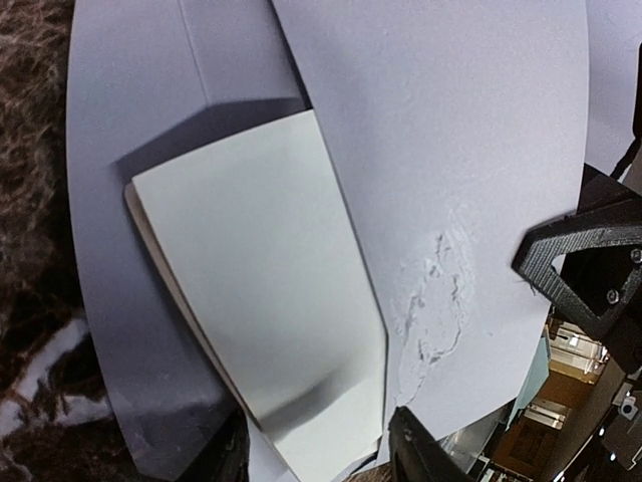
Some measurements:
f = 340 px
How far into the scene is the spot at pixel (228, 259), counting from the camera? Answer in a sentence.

The spot at pixel (228, 259) has a depth from the camera of 6.7 centimetres.

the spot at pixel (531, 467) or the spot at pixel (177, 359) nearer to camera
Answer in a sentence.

Of the spot at pixel (531, 467) and the spot at pixel (177, 359), the lower depth value goes to the spot at pixel (177, 359).

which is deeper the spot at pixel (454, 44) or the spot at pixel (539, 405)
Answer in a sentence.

Of the spot at pixel (454, 44) and the spot at pixel (539, 405), the camera is farther from the spot at pixel (539, 405).

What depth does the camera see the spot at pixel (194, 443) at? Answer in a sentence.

The camera is separated from the spot at pixel (194, 443) by 8.3 centimetres.

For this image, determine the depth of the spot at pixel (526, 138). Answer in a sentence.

The distance between the lens and the spot at pixel (526, 138) is 8.0 centimetres.

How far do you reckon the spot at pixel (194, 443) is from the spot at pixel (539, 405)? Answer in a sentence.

The distance of the spot at pixel (194, 443) from the spot at pixel (539, 405) is about 599.8 centimetres.

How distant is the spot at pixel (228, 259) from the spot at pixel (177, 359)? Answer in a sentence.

A straight line from the spot at pixel (177, 359) to the spot at pixel (228, 259) would be 3.0 centimetres long.

